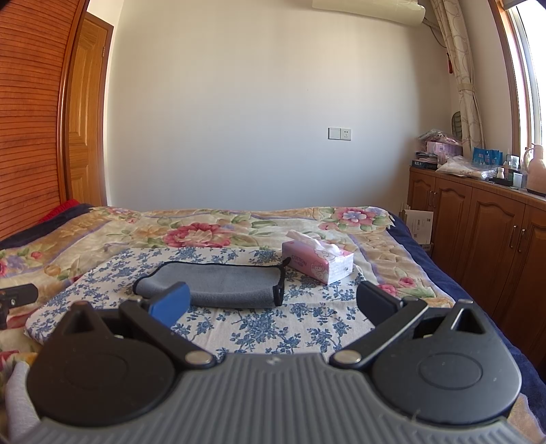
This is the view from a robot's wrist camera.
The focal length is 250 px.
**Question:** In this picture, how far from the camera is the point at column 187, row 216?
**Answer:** Its depth is about 993 millimeters.

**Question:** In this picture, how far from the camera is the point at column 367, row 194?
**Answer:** Its depth is about 1696 millimeters.

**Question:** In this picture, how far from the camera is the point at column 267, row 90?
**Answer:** Its depth is about 1531 millimeters.

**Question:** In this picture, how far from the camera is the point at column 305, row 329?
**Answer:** Its depth is about 358 millimeters.

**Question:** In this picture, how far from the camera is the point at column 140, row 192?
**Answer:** Its depth is about 1756 millimeters.

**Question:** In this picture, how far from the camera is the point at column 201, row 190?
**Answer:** Its depth is about 1738 millimeters.

